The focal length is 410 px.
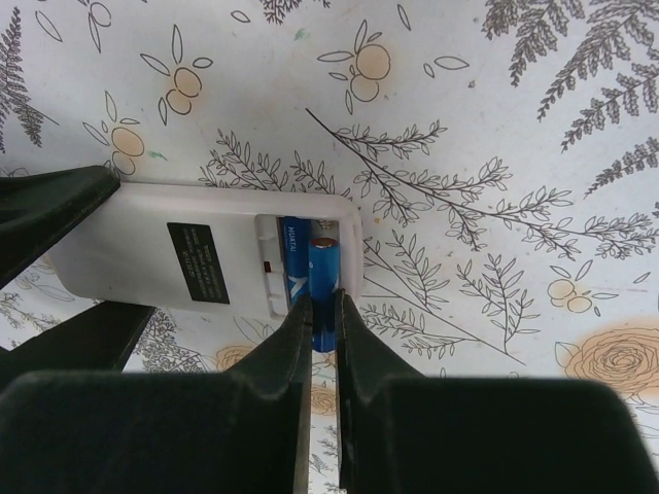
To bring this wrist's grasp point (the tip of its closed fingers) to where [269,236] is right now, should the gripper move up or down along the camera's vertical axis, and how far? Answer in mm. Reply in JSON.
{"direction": "up", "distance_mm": 24}

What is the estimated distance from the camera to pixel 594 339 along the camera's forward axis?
6.24 inches

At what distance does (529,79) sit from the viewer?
0.365ft

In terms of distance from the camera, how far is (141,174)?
0.156 metres

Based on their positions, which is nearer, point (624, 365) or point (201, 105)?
point (201, 105)

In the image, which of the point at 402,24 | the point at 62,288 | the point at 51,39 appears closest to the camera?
the point at 402,24

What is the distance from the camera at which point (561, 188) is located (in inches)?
4.99

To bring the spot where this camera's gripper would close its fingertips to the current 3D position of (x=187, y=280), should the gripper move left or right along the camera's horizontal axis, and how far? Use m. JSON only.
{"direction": "left", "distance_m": 0.054}

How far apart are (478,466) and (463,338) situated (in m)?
0.150

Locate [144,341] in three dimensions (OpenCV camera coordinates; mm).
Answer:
(-102, 49, 220)

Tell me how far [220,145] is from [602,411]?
13.5cm

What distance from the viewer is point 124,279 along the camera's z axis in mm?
166

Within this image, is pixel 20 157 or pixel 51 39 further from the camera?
pixel 20 157

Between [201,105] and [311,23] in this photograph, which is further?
[201,105]

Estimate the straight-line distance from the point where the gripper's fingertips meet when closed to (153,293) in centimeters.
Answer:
7.4

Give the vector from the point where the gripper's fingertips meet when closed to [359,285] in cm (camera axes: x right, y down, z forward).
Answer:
(1.3, -0.6, 1.0)

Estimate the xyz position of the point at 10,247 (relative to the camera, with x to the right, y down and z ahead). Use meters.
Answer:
(-0.086, -0.001, 0.108)

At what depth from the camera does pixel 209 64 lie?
126mm

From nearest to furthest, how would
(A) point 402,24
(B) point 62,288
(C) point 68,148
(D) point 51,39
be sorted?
(A) point 402,24, (D) point 51,39, (C) point 68,148, (B) point 62,288

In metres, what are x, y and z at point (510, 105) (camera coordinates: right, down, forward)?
(0.052, -0.042, 0.116)

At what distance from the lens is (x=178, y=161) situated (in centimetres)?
14.9

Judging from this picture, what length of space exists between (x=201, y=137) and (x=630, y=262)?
15.4cm

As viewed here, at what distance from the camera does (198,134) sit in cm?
14.1

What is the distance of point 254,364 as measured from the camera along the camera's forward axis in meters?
0.083

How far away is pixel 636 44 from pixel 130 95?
0.496 ft

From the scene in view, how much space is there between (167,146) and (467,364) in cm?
15.4

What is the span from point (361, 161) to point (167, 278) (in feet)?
0.293
